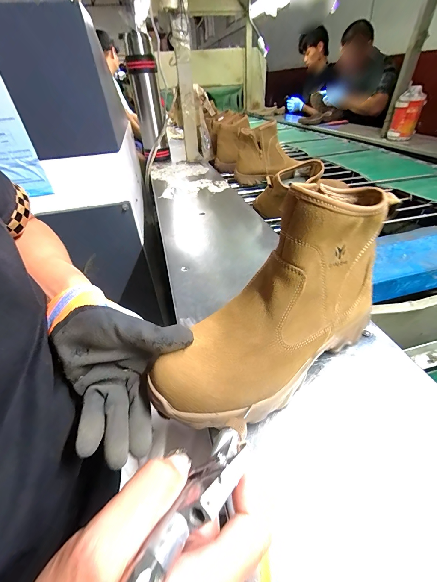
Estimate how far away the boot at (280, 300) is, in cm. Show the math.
Edge pixels: (379, 187), (196, 427)
Physical size ≈ 26.8 cm
Size in the image = √((379 - 196)² + (427 - 187)²) = 302 px
Focal length ≈ 260 px
Distance = focal length · physical size / size in the image = 260 · 26.8 / 302 = 23.1 cm
